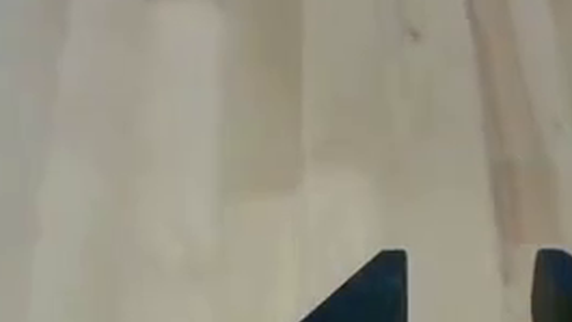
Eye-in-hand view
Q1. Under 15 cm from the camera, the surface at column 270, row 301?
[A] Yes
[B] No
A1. [B] No

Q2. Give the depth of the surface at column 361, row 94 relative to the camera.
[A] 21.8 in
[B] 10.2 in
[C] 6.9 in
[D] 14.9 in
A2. [D] 14.9 in

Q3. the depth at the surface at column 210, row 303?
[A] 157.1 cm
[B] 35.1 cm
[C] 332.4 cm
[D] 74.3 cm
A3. [B] 35.1 cm

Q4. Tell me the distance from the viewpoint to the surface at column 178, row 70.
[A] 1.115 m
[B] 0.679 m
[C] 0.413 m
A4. [C] 0.413 m

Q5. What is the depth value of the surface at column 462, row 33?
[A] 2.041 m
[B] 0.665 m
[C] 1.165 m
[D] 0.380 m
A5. [D] 0.380 m

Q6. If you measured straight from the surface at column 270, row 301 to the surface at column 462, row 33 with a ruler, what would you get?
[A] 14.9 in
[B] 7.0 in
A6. [B] 7.0 in

